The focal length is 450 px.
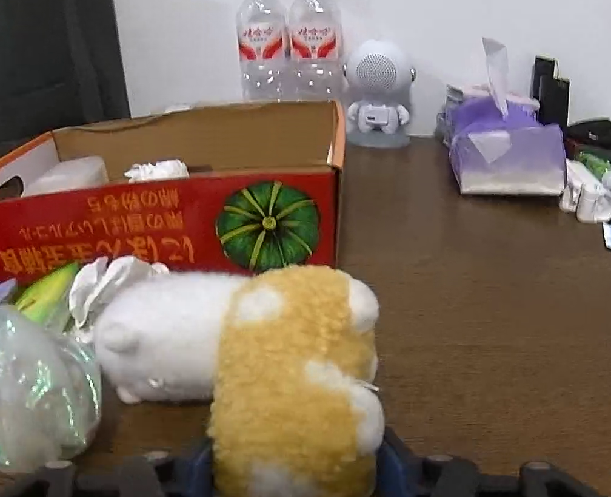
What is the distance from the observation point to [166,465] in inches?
3.55

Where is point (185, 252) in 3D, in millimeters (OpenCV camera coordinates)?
(-71, 1, 263)

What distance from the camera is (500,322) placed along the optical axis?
232 millimetres

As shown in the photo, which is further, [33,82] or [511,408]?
[33,82]

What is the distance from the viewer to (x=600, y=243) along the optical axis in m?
0.319

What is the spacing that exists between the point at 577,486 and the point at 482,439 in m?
0.102

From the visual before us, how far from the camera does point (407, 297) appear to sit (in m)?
0.255

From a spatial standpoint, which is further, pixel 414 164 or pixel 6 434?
pixel 414 164

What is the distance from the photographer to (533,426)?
0.548ft

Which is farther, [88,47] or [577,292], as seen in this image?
[88,47]

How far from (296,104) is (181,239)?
0.752 feet

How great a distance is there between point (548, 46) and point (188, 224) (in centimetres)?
54.0

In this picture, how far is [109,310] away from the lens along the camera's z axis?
0.175m

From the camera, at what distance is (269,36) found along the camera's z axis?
1.633 feet

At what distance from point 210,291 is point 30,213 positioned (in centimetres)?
16.2

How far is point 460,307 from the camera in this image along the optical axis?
9.65 inches

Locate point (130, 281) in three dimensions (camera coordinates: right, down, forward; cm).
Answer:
(-8.9, 1.5, 21.8)

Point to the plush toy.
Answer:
(273, 371)
